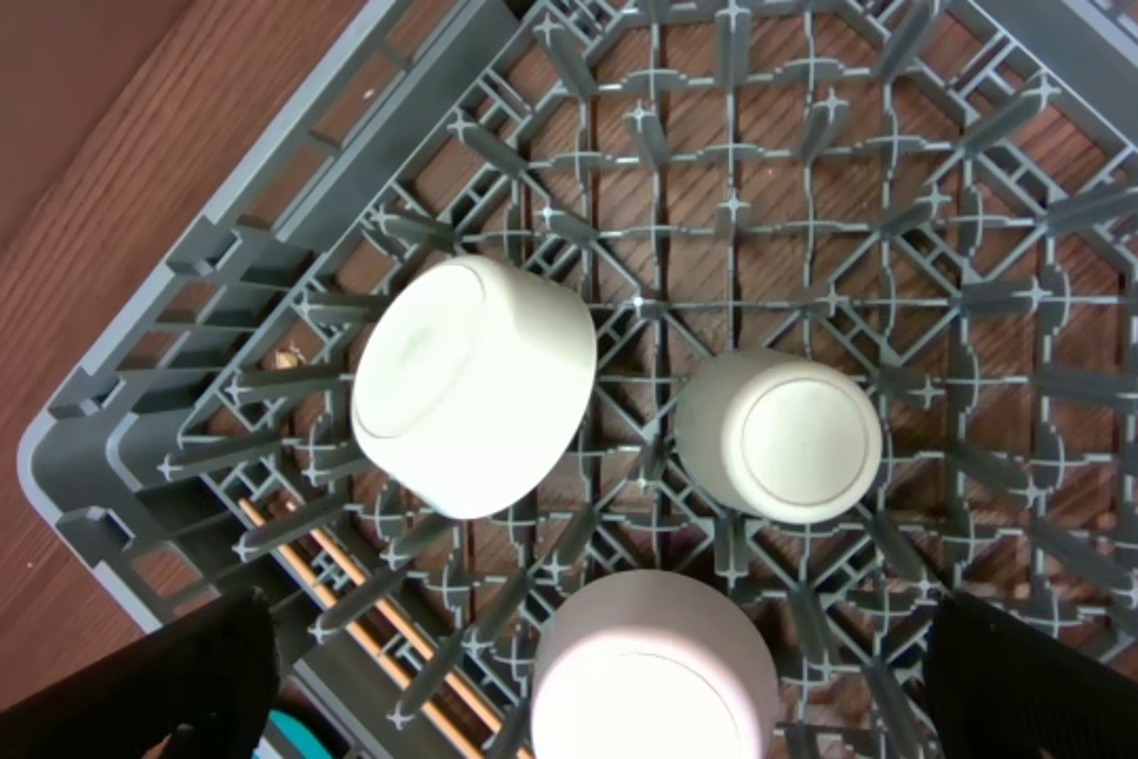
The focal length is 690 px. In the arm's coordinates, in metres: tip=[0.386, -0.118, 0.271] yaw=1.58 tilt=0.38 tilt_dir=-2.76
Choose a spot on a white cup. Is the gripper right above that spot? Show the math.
White cup: at (475, 372)
Going straight down, the gripper lands at: (673, 417)
Error right in the picture ≈ -0.073 m
Error up in the picture ≈ 0.025 m
Picture right, in the arm's axes = (cos(yaw), sin(yaw)) = (cos(1.58), sin(1.58)) = (-0.009, 1.000)
Picture up, in the arm's axes = (-sin(yaw), cos(yaw)) = (-1.000, -0.009)
Move = error right * picture right + error up * picture up = -0.073 * (-0.009, 1.000) + 0.025 * (-1.000, -0.009) = (-0.024, -0.073) m
Goal = tip + move = (0.386, -0.118) + (-0.024, -0.073) = (0.362, -0.191) m
Distance to move = sqrt((-0.024)^2 + (-0.073)^2) = 0.077 m
Lined up (within 0.02 m)? 0.077 >= 0.02, so no
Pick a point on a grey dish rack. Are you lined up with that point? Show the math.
Grey dish rack: at (186, 431)
Going straight down, the gripper lands at: (673, 417)
Error right in the picture ≈ -0.288 m
Error up in the picture ≈ -0.019 m
Picture right, in the arm's axes = (cos(yaw), sin(yaw)) = (cos(1.58), sin(1.58)) = (-0.009, 1.000)
Picture up, in the arm's axes = (-sin(yaw), cos(yaw)) = (-1.000, -0.009)
Move = error right * picture right + error up * picture up = -0.288 * (-0.009, 1.000) + (-0.019) * (-1.000, -0.009) = (0.022, -0.288) m
Goal = tip + move = (0.386, -0.118) + (0.022, -0.288) = (0.408, -0.406) m
Distance to move = sqrt(0.022^2 + (-0.288)^2) = 0.289 m
Lined up (within 0.02 m)? 0.289 >= 0.02, so no
